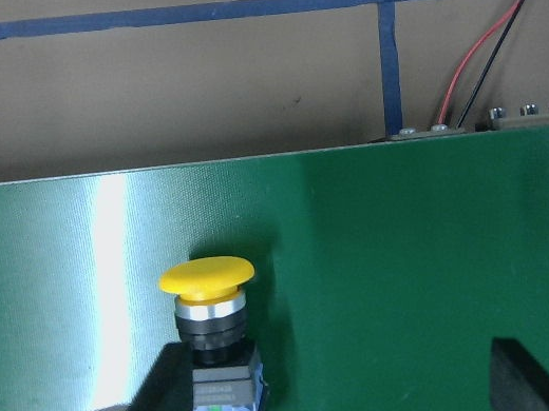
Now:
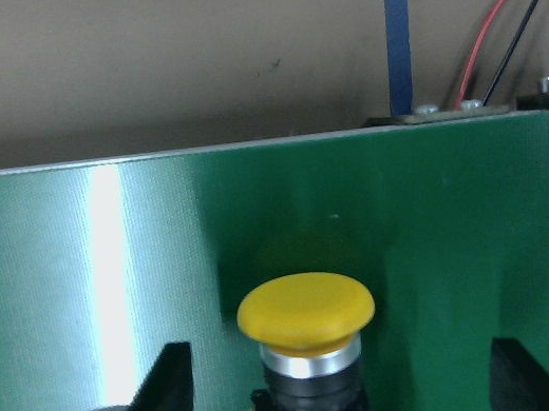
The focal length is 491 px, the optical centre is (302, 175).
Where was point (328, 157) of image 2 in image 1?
[338, 164]
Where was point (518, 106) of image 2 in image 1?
[476, 129]
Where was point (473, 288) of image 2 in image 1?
[443, 259]
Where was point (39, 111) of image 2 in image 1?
[116, 135]
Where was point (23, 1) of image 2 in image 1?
[108, 53]
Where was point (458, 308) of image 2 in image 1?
[432, 274]
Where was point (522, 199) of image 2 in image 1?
[476, 194]
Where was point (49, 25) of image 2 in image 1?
[126, 71]
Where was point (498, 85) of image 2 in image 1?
[469, 117]
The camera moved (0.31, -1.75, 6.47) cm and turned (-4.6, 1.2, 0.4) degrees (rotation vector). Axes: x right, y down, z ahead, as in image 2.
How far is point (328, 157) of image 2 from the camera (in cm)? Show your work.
Match in image 1: (338, 164)
Lens distortion: small
Without the rotation = (338, 164) rotated by (4.6, -1.2, -0.4) degrees = (328, 124)
Shift in y = 124 − 157 = -33 px
Pixels from centre = 124 − 175 = -51 px
Depth = (focal length × move down − pixels from centre × move ahead) ÷ shift = (491 × (-1.75) − (-51) × 6.47) ÷ (-33) = (-859.25 − (-329.97)) ÷ (-33) = -529.28 ÷ (-33) = 16.0 cm
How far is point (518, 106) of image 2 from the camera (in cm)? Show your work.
Match in image 1: (476, 129)
Lens distortion: small
Without the rotation = (476, 129) rotated by (4.6, -1.2, -0.4) degrees = (466, 88)
Shift in x = 466 − 518 = -52 px
Pixels from centre = 466 − 302 = 164 px
Depth = (focal length × move right − pixels from centre × move ahead) ÷ shift = (491 × 0.31 − 164 × 6.47) ÷ (-52) = (152.21 − 1061.08) ÷ (-52) = -908.87 ÷ (-52) = 17.5 cm
